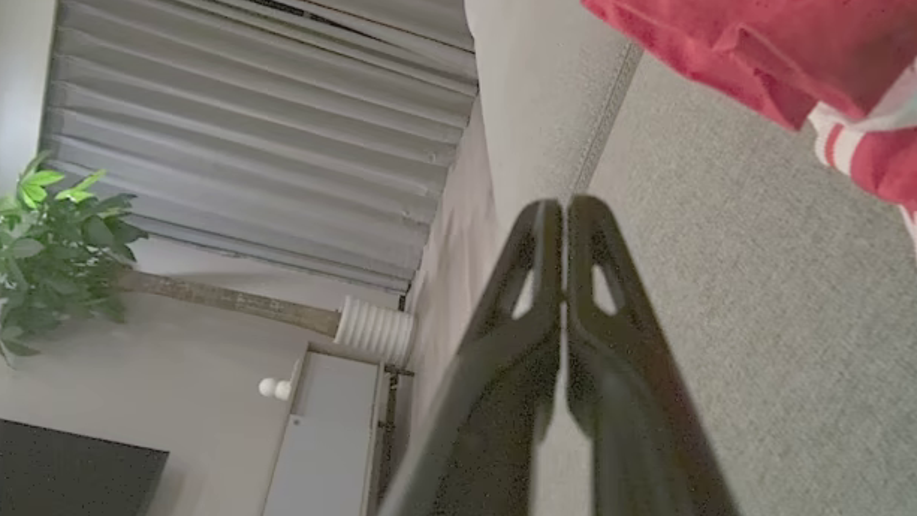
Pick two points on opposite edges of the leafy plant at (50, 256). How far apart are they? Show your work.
True size ~ 66.0 cm
Edges: (20, 176), (73, 317)
Apparent size = sqrt((73 - 20)**2 + (317 - 176)**2) = 151 px
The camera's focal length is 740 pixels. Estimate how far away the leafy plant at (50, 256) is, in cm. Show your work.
Distance = focal length * true size / apparent size = 740 * 66.0 / 151 = 323.4 cm
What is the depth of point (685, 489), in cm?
6.1
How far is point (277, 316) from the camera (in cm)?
351.6
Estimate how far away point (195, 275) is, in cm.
366.3
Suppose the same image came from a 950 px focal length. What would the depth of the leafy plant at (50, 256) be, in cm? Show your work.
Distance = focal length * true size / apparent size = 950 * 66.0 / 151 = 415.2 cm
